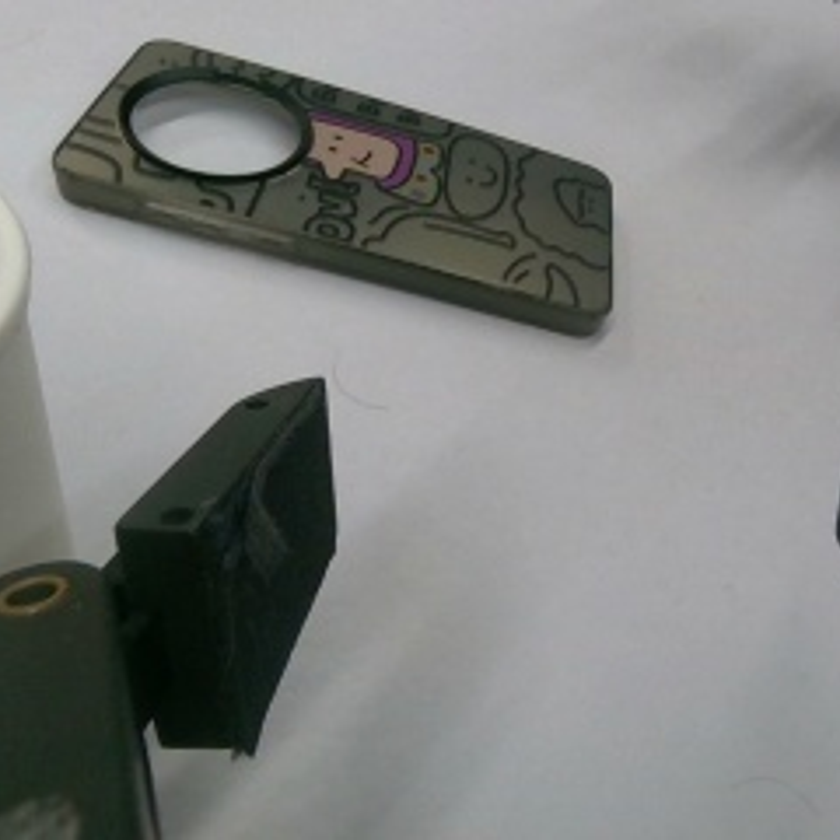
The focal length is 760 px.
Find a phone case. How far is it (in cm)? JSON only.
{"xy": [414, 201], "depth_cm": 23.7}
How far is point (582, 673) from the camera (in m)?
0.174
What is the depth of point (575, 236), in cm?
25.1
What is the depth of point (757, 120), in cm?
35.8
